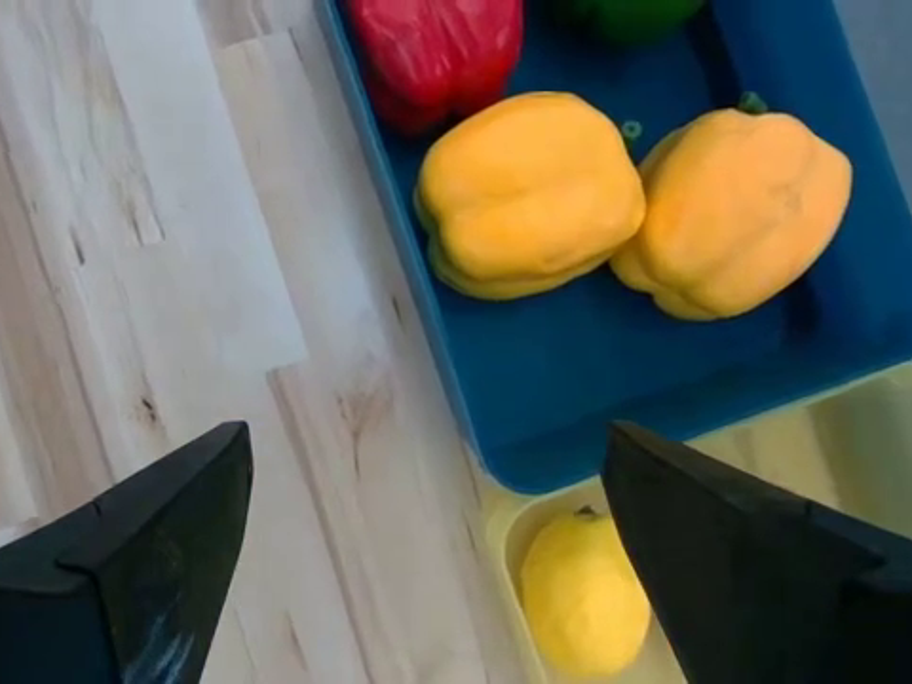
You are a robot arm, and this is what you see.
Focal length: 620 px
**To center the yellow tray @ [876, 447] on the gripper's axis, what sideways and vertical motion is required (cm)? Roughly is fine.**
21 centimetres right, 8 centimetres down

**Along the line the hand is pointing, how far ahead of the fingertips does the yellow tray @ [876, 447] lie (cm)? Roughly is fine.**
14 centimetres

